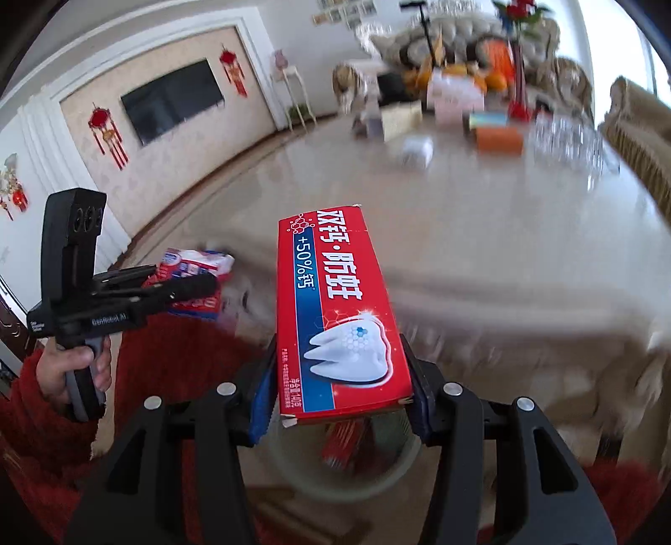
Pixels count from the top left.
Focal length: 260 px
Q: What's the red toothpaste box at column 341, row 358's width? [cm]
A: The red toothpaste box at column 341, row 358: about 4.8 cm.
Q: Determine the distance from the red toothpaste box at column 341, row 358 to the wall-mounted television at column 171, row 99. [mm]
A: They're about 3482 mm apart.
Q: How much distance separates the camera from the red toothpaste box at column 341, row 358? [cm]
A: Roughly 9.2 cm from the viewpoint.
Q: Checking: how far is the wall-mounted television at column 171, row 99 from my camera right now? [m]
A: 2.025 m.
